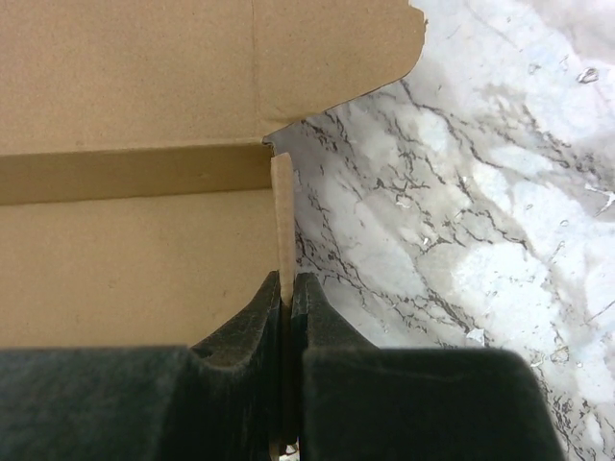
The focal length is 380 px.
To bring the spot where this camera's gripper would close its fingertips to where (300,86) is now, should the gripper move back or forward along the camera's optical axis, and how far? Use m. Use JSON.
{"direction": "back", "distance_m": 0.038}

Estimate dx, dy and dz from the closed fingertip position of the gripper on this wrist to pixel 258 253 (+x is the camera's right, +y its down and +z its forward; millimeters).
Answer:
(-17, -8, 31)

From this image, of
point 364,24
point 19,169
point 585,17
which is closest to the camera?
point 364,24

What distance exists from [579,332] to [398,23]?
178mm

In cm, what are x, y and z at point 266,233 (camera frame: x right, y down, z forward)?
(-2.0, 0.1, 18.0)

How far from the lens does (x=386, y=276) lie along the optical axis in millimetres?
194

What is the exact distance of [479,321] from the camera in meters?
0.193

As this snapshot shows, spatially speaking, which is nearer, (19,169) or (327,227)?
(19,169)

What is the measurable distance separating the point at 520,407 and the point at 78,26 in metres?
0.141

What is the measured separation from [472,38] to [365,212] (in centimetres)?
9.5

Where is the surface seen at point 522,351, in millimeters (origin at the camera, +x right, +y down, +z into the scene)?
(110, 62, 193)

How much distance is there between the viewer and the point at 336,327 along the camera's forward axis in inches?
3.53

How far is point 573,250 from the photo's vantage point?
7.22 inches

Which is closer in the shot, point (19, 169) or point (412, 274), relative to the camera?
point (19, 169)

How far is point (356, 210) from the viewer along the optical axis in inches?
7.53

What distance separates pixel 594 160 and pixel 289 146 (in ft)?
0.477

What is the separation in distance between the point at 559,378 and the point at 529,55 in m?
0.161

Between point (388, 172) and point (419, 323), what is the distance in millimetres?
79

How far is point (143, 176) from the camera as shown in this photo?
14.8cm

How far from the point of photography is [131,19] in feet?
0.363

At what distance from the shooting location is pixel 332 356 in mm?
34

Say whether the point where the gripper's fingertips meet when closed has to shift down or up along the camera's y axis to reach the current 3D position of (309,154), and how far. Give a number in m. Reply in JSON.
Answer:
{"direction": "up", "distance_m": 0.057}

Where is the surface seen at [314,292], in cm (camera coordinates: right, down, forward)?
(0.2, 1.9, 11.8)

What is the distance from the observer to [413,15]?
0.103 meters

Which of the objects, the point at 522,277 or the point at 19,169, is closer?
the point at 19,169

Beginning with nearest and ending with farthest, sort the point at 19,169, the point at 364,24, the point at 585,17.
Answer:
1. the point at 364,24
2. the point at 19,169
3. the point at 585,17

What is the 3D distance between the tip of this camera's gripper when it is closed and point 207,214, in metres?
0.058
